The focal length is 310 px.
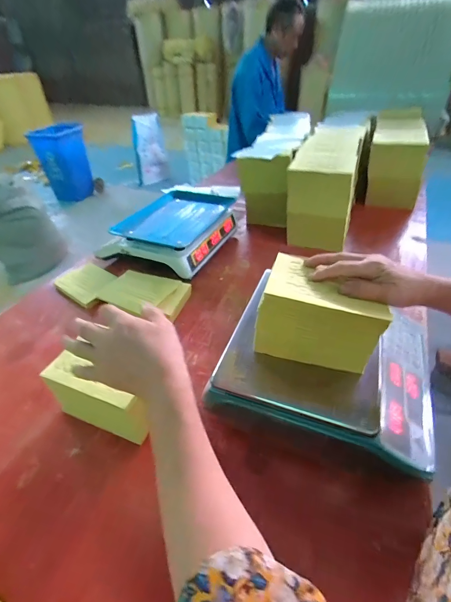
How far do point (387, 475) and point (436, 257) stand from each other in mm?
1820

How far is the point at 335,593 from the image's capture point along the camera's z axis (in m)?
0.352

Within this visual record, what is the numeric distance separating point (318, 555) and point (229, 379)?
0.778 ft

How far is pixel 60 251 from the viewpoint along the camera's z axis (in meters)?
2.315

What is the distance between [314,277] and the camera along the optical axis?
44.1cm

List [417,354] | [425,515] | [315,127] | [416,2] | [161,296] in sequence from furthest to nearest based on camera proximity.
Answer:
[416,2] > [315,127] > [161,296] > [417,354] > [425,515]

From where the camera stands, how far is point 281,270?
454mm

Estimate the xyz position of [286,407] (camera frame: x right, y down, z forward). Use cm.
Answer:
(8.1, 14.2, 41.0)

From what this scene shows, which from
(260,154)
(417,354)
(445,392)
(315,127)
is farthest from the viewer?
(445,392)

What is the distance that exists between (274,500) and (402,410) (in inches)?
8.66

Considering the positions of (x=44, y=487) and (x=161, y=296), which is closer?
(x=44, y=487)

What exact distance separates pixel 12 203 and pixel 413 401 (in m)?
2.313

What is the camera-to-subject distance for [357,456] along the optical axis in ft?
1.448

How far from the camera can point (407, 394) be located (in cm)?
47.0

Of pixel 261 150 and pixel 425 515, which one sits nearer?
pixel 425 515

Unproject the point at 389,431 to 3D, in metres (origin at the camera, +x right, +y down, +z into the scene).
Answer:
(0.218, 0.173, 0.407)

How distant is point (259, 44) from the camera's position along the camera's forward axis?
1448mm

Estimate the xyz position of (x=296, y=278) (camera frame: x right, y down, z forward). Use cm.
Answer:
(10.3, -3.2, 44.6)

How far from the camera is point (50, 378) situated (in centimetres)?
45.2

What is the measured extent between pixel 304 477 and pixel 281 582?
235 millimetres

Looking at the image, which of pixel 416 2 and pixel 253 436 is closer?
pixel 253 436

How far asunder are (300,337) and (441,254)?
1.875 m

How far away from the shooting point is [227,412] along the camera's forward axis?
0.485 metres
